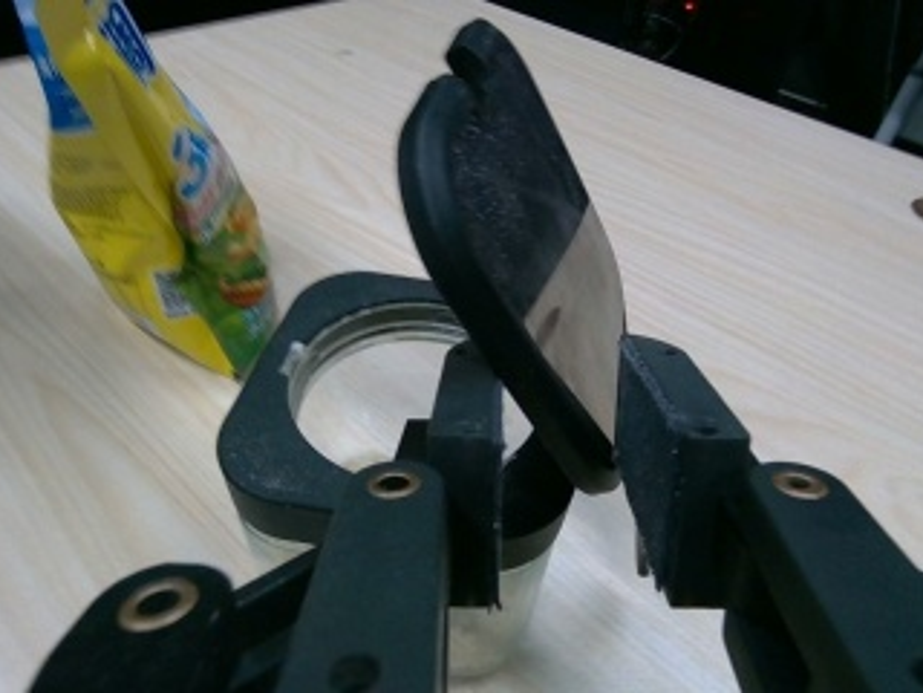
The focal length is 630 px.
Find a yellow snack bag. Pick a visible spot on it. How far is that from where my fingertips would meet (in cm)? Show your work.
Where the fingertips would meet: pixel (556, 382), depth ~ 11.2 cm
Yellow snack bag: pixel (154, 203), depth ~ 18.6 cm
Forward = object depth - fingertip depth = 18.6 - 11.2 = 7.4 cm
Right of the fingertips ~ -11.4 cm
Down from the fingertips ~ -4.9 cm
Distance = sqrt(forward**2 + right**2 + down**2) = sqrt(7.4**2 + (-11.4)**2 + (-4.9)**2) = 14.4 cm
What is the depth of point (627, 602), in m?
0.196
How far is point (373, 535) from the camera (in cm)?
6.2
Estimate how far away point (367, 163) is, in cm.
37.6
